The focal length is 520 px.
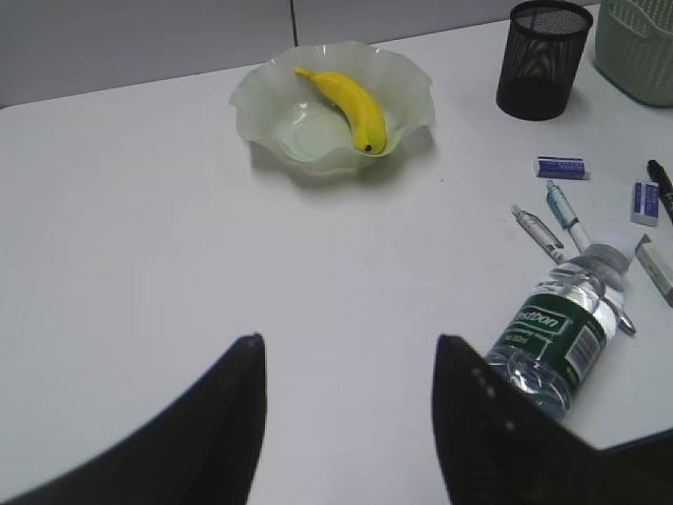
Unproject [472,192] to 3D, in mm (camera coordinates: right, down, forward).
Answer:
(133, -39, 507)

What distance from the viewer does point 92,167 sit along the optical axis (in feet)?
1.835

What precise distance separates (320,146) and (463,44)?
0.281 meters

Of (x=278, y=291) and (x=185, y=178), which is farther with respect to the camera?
(x=185, y=178)

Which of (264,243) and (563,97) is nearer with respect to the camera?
(264,243)

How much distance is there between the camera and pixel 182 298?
1.432ft

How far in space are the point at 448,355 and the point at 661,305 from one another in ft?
1.262

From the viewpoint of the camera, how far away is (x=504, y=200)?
19.56 inches

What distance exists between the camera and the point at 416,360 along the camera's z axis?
388 mm

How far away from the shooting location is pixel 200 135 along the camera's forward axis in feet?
1.937

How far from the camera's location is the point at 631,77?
578 millimetres

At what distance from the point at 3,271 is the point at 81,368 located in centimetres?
14.2

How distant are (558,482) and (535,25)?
1.927 ft

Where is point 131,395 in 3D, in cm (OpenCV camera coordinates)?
(-15.0, 11.9, 38.0)

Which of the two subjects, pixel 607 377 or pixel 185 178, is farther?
pixel 185 178

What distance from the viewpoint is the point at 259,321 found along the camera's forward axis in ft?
1.368

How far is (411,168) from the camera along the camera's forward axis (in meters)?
0.534

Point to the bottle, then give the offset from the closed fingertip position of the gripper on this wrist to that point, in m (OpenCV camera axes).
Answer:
(564, 327), offset (0.143, 0.026, 0.214)
